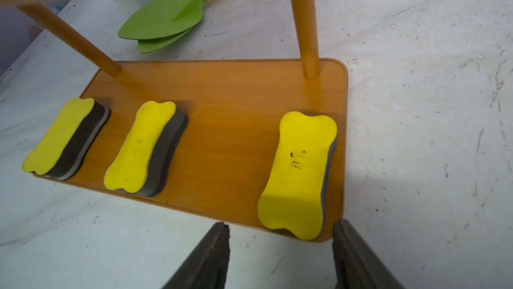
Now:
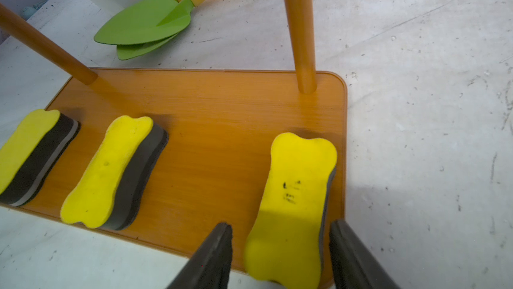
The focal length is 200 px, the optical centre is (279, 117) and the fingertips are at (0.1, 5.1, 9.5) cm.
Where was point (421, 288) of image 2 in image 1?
[409, 240]
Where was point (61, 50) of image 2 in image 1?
[91, 44]
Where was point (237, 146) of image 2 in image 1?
[250, 125]
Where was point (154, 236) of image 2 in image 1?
[181, 201]
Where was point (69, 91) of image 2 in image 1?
[98, 82]
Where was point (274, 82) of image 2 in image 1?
[281, 69]
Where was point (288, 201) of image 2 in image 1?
[295, 167]
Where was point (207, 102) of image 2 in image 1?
[222, 88]
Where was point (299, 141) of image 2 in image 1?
[304, 118]
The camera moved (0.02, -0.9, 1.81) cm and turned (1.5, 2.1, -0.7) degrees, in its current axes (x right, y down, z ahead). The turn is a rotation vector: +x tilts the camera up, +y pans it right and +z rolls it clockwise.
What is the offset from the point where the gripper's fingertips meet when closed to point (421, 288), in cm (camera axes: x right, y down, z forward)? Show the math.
Same point in image 1: (409, 240)
Lens distortion: small
Corrected for the turn = (409, 240) rotated by (-1.5, -2.1, 0.7) degrees = (399, 246)
Parallax in y = 246 - 288 = -42 px
Pixels from centre = 246 - 117 = 129 px
Depth = (focal length · move down - pixels from centre · move ahead) / parallax = (200 · (-0.9) - 129 · 1.81) / (-42) = (-180 - 233.49) / (-42) = -413.49 / (-42) = 9.8 cm
Right of the camera ≈ 7.0 cm
Down from the camera ≈ 7.8 cm
Offset = (right, down, depth) - fingertips = (7.0, 7.8, 9.8) - (0.1, 5.1, 9.5) = (6.9, 2.7, 0.3) cm
If I closed now, would that point be between the fingertips? no
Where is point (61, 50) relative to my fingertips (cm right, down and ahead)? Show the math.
Same point in image 1: (91, 44)
Lens distortion: small
Corrected for the turn = (91, 44) rotated by (-1.5, -2.1, 0.7) degrees = (80, 45)
Parallax in x = 80 - 61 = 19 px
Pixels from centre = 80 - 279 = -199 px
Depth = (focal length · move right - pixels from centre · move ahead) / parallax = (200 · 0.02 - (-199) · 1.81) / 19 = (4 - (-360.19)) / 19 = 364.19 / 19 = 19.2 cm
Right of the camera ≈ -20.9 cm
Down from the camera ≈ -6.0 cm
Offset = (right, down, depth) - fingertips = (-20.9, -6.0, 19.2) - (0.1, 5.1, 9.5) = (-21.0, -11.1, 9.7) cm
If I closed now, would that point be between the fingertips? no
